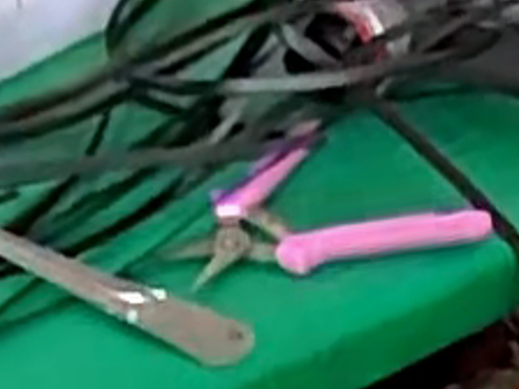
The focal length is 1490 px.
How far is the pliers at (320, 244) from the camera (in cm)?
70.8
